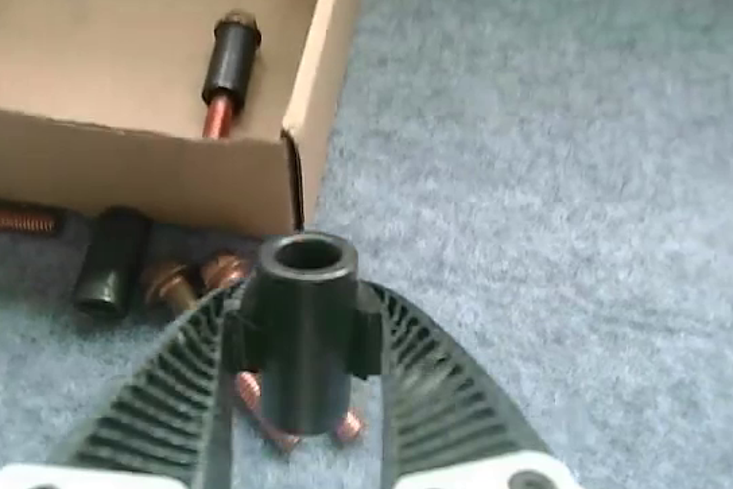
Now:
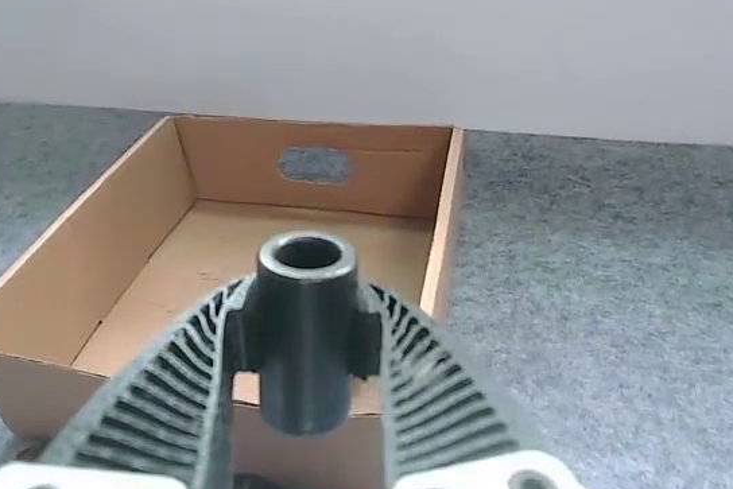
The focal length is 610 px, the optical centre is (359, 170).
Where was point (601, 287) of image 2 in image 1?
[518, 22]
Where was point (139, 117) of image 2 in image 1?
out of view
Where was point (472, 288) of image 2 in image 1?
[379, 17]
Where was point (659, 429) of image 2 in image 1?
[553, 164]
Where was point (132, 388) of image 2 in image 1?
on the gripper
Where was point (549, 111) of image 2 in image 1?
out of view
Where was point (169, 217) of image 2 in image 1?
out of view
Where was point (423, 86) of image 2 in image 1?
out of view
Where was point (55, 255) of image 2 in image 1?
out of view
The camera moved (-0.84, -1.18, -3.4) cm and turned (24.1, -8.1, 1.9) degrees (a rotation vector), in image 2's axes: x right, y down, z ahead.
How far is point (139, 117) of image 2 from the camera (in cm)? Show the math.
In image 1: out of view, so can't triangulate
Depth by eye ~ 54.3 cm
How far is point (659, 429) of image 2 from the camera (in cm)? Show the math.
In image 1: (553, 164)
Lens distortion: small
With the camera's turn undone = (553, 164) rotated by (-24.1, 8.1, -1.9) degrees = (682, 435)
Shift in x = 682 - 659 = 23 px
Pixels from centre = 682 - 359 = 323 px
Depth = (focal length * move right - pixels from centre * move ahead) / shift = (610 * (-0.84) - 323 * (-3.4)) / 23 = (-512.4 - (-1098.2)) / 23 = 585.8 / 23 = 25.5 cm
